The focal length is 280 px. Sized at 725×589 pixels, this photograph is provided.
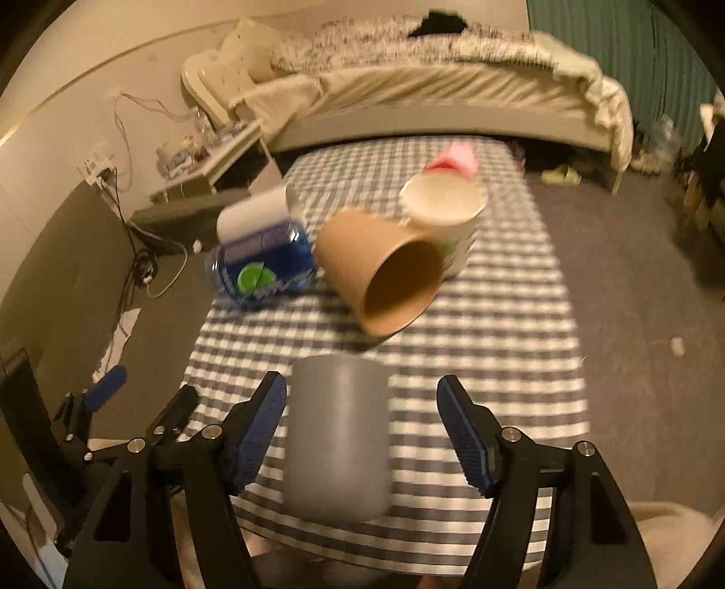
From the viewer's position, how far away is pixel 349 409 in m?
0.150

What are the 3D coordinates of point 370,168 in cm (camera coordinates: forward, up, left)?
(40.3, 21.3, -1.3)

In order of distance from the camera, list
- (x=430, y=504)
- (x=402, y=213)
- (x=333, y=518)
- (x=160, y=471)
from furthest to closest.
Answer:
1. (x=402, y=213)
2. (x=430, y=504)
3. (x=333, y=518)
4. (x=160, y=471)

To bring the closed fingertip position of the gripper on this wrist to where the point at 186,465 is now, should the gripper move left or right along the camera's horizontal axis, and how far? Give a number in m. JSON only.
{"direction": "left", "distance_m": 0.051}

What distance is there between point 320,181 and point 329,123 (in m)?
0.902

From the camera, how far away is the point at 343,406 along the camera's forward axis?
5.90 inches

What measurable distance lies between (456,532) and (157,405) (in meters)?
0.642

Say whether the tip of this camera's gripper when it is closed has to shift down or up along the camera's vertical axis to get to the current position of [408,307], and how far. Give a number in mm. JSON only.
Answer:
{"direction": "up", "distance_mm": 33}

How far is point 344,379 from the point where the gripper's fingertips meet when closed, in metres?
0.032

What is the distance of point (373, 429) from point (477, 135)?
1380mm

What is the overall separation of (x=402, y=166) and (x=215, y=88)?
130.4 cm

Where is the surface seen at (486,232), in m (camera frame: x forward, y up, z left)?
(0.284, 0.081, -0.139)

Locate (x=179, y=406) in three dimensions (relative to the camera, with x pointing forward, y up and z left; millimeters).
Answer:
(141, -65, 115)

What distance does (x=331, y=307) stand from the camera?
10.69 inches

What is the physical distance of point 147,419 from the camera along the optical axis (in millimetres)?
460

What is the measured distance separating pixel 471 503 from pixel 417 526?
0.042 metres

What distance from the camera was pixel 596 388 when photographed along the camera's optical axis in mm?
559

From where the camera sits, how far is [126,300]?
0.701m

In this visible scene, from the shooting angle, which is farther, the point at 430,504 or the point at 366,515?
the point at 430,504

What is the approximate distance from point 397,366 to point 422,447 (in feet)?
0.230

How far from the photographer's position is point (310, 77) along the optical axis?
0.937 metres

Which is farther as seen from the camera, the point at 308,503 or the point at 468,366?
the point at 468,366

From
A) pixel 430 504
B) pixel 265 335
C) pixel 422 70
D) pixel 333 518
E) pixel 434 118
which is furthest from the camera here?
pixel 434 118

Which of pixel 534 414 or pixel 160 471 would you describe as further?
pixel 534 414

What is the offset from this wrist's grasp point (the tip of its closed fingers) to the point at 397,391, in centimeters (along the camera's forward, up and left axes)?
(8.3, -3.3, -2.6)

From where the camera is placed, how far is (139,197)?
84.1cm

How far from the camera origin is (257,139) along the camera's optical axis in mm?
1067
